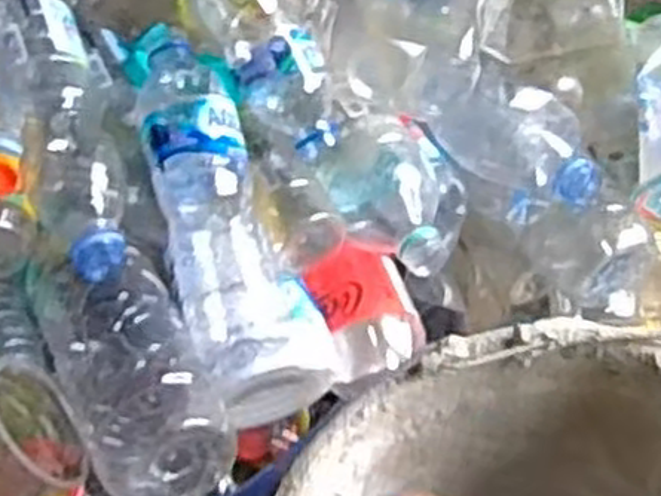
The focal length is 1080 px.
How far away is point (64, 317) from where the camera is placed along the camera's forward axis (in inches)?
28.81

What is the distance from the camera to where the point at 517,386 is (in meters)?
0.57

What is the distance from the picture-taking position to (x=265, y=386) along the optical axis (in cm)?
70.5

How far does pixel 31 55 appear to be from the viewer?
71.3cm

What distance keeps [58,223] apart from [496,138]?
317 mm

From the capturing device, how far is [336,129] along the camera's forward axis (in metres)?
0.74

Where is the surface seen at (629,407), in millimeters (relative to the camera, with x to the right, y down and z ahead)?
(156, 83, 562)

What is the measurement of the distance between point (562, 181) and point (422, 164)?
9.8 cm

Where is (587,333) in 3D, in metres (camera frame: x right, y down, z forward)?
(0.128, 0.043, 0.537)

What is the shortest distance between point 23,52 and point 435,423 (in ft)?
1.20

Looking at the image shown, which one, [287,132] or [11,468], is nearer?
[11,468]

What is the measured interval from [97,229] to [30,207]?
0.07 meters

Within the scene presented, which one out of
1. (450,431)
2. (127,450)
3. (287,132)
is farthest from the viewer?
(287,132)

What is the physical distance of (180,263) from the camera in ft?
2.28

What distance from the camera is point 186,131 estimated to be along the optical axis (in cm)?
67.6

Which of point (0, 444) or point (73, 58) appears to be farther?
point (73, 58)

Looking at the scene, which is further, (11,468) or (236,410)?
(236,410)

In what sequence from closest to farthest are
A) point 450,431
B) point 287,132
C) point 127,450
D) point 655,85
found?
point 450,431
point 127,450
point 287,132
point 655,85

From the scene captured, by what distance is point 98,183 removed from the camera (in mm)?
690

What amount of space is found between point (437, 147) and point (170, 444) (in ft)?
1.03

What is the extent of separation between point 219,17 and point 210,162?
0.14 meters

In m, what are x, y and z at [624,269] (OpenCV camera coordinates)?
(0.230, 0.017, 0.839)

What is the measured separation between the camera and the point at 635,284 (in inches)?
33.71
